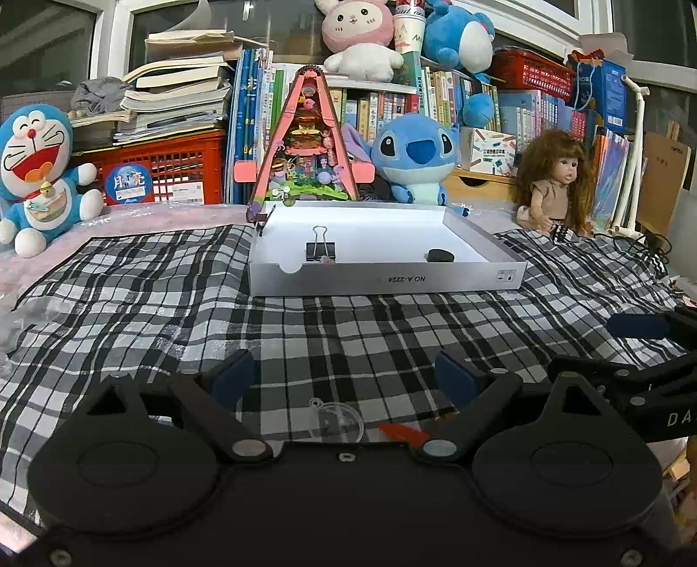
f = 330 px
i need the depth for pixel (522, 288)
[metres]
0.35 m.
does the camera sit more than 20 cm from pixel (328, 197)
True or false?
true
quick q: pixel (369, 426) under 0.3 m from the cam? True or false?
true
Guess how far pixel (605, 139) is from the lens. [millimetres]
Close to 594 mm.
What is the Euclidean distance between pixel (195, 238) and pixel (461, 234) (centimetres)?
Straight line: 39 cm.
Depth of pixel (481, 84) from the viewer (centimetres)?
Close to 59 cm.
